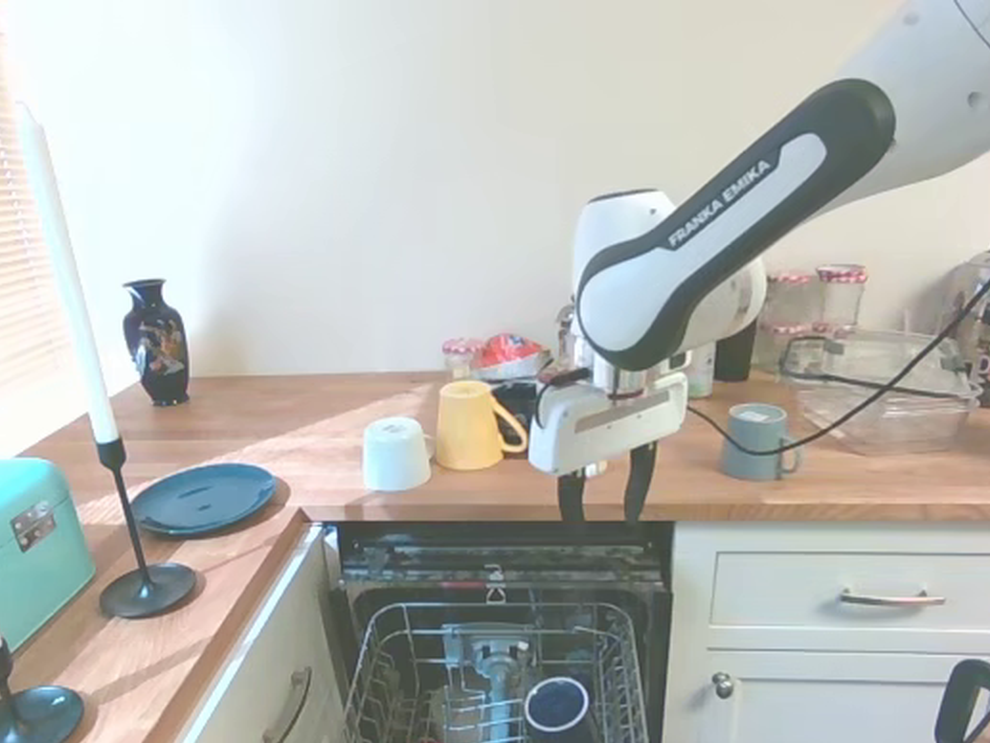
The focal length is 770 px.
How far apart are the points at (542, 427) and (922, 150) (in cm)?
36.3
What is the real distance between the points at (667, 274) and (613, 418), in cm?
22.9
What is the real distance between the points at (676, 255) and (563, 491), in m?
0.30
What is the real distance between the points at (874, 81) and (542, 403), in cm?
35.3
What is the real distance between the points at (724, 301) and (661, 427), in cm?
21.7
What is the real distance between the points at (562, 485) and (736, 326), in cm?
23.2
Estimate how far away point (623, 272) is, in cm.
58.1
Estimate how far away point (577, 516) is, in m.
0.79
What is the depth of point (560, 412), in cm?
72.0
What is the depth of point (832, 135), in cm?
47.1
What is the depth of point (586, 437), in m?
0.75
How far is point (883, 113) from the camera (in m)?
0.46
